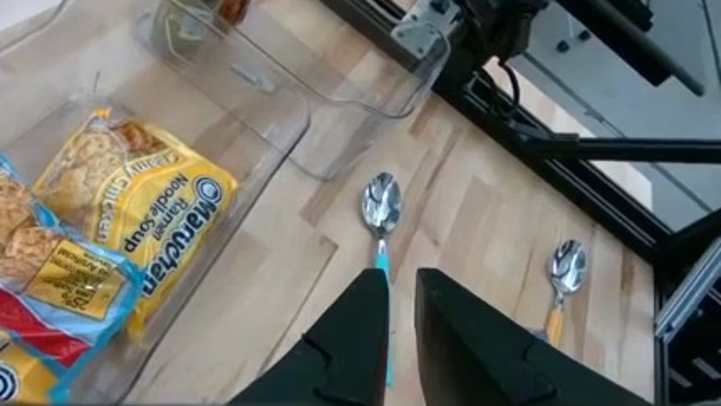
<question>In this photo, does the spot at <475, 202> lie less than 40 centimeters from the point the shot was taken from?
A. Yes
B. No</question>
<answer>B</answer>
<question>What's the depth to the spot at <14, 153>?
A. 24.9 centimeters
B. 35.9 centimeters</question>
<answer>B</answer>
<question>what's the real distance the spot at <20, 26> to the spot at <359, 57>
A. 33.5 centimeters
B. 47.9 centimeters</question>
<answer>A</answer>
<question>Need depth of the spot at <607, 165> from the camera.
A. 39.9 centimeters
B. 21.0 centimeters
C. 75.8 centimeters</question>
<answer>C</answer>
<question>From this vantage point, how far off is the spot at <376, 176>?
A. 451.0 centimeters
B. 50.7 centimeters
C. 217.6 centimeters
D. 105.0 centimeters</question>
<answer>B</answer>
